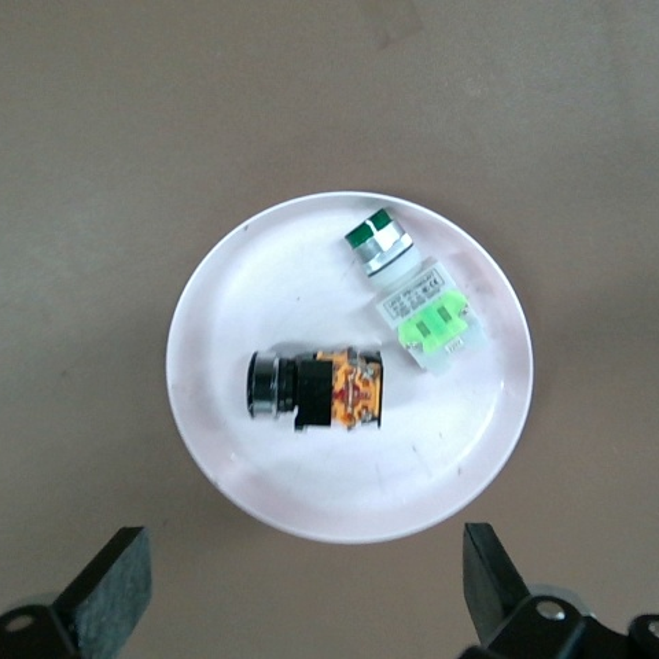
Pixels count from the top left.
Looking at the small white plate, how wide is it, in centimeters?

18.4 centimetres

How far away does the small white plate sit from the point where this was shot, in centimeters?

27.6 centimetres

